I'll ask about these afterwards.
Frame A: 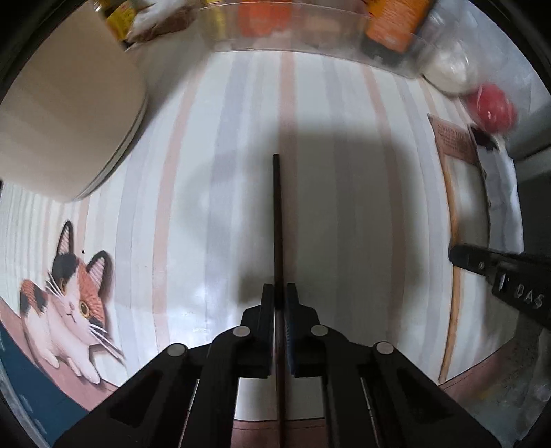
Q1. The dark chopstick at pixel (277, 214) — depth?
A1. Depth: 14.2 centimetres.

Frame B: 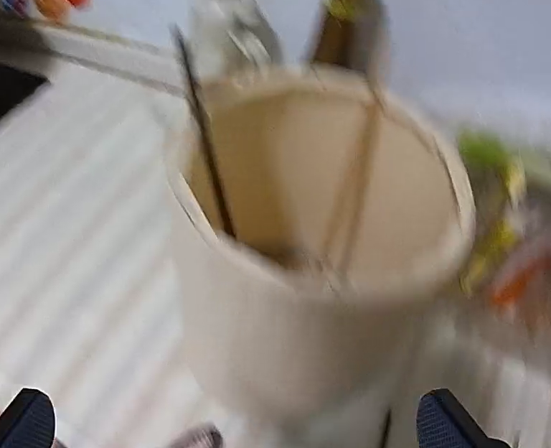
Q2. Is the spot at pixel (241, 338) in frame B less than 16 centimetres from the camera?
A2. no

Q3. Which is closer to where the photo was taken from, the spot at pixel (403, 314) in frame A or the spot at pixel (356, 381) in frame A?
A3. The spot at pixel (356, 381) in frame A is closer.

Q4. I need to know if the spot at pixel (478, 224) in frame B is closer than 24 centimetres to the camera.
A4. no

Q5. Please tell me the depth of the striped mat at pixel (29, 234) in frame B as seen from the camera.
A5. Close to 38.3 centimetres.

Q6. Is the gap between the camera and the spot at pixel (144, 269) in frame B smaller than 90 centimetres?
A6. yes

